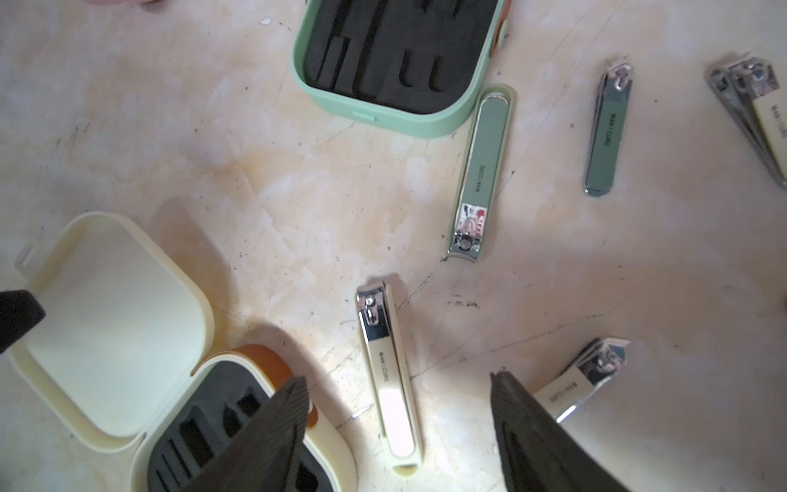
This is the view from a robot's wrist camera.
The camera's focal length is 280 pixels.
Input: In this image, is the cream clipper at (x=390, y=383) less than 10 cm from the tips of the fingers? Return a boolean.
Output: True
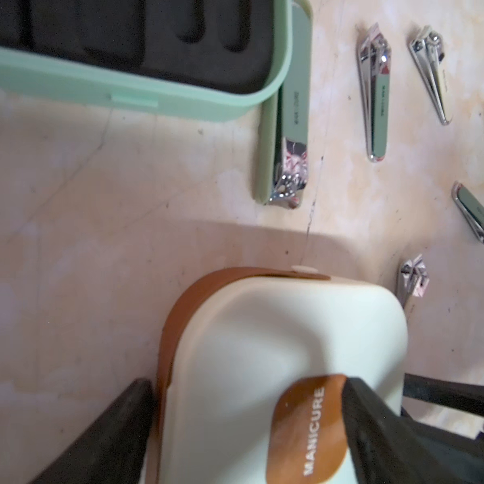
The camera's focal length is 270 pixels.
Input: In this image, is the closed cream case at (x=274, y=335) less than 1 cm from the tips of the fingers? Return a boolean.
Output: False
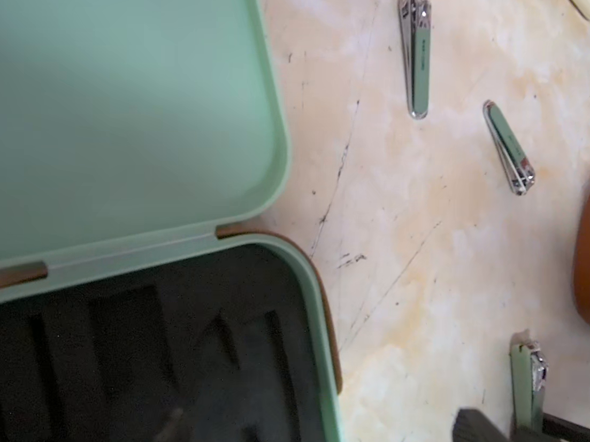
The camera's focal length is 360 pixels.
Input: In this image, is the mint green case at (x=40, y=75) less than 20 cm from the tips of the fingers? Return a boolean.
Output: True
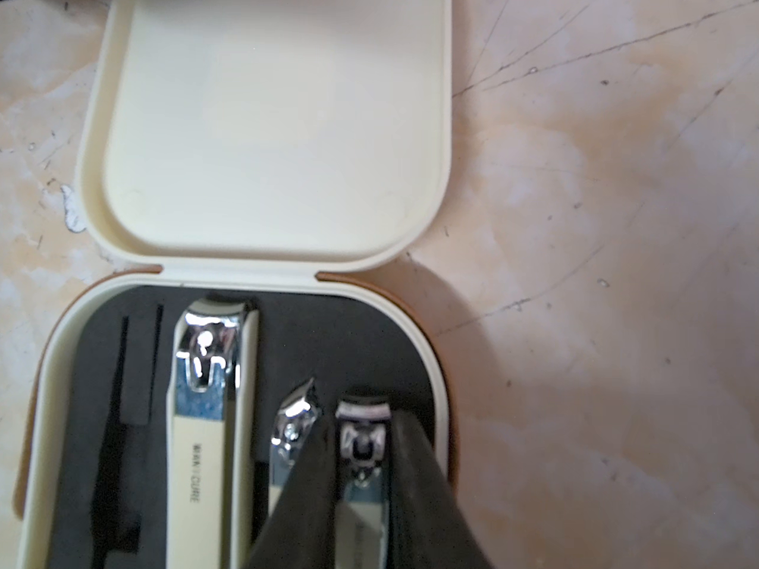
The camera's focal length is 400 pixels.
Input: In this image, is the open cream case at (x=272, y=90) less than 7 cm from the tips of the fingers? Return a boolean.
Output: False
